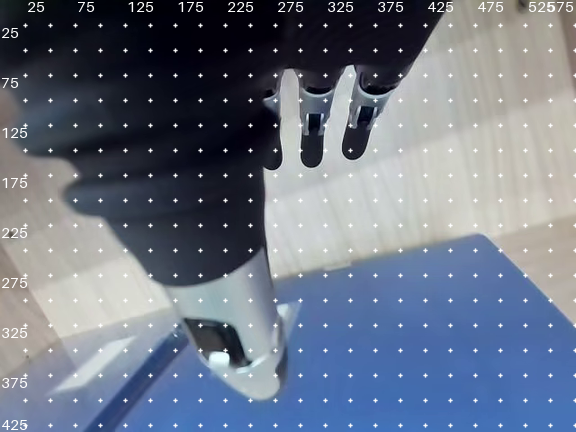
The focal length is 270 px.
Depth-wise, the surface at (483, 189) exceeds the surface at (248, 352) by 23.5cm.
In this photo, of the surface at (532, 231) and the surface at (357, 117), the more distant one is the surface at (532, 231).
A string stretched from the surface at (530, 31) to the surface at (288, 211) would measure 30.4cm.
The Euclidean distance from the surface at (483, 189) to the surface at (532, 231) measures 6.5cm.
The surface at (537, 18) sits 25.5cm from the camera.
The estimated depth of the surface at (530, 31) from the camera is 25.9cm.
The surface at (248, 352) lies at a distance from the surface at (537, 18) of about 39.2cm.
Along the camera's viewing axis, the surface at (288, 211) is 35.4cm out.
